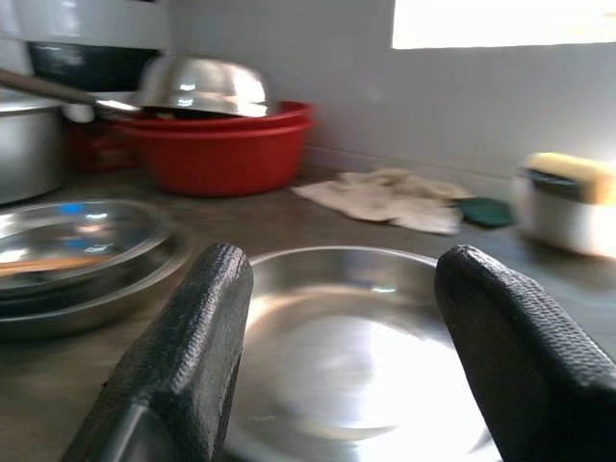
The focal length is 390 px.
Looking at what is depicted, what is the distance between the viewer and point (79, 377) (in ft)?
0.698

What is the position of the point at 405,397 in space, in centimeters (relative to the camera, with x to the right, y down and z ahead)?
(4.9, 8.9, 20.2)

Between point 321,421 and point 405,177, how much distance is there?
0.440 meters

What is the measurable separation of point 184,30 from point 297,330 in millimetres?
833

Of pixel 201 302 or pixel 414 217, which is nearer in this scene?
pixel 201 302

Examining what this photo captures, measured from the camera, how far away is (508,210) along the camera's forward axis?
18.45 inches

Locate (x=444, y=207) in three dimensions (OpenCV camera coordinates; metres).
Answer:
(0.164, -0.023, 0.480)

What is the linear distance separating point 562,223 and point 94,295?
38.4cm

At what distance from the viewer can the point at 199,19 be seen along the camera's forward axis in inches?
32.19

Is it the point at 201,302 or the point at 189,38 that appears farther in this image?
the point at 189,38

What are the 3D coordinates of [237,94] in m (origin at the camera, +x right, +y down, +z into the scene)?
(-0.096, -0.172, 0.510)

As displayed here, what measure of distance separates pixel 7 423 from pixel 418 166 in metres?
0.527

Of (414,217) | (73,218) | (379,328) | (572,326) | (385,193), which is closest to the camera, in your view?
(572,326)

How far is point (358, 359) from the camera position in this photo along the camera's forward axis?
0.228 m

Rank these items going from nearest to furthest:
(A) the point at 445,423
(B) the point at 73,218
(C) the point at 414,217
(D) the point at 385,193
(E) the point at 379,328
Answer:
(A) the point at 445,423 → (E) the point at 379,328 → (B) the point at 73,218 → (C) the point at 414,217 → (D) the point at 385,193

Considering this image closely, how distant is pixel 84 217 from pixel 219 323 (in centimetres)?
30.8

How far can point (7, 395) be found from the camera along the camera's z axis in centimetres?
20.2

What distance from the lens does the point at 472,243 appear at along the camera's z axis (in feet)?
1.298

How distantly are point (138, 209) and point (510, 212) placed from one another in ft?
1.332

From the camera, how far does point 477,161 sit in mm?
517

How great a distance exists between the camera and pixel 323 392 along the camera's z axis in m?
0.204

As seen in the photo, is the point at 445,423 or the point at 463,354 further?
the point at 445,423

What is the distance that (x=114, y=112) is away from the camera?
1.530 ft
